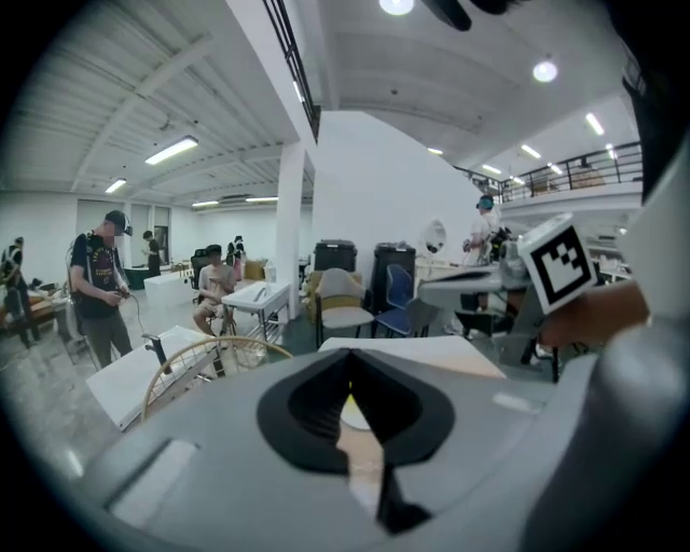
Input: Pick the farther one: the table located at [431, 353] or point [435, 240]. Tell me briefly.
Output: That's point [435, 240].
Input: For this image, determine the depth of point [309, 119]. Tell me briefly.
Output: The camera is 2.31 meters from point [309, 119].
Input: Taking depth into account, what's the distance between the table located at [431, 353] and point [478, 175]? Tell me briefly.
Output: ~6.41 meters
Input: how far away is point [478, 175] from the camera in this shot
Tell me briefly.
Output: Close to 4.09 meters.
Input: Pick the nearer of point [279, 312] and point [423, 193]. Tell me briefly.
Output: Closer: point [279, 312]
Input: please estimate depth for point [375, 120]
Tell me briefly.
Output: Roughly 2.47 meters from the viewpoint.
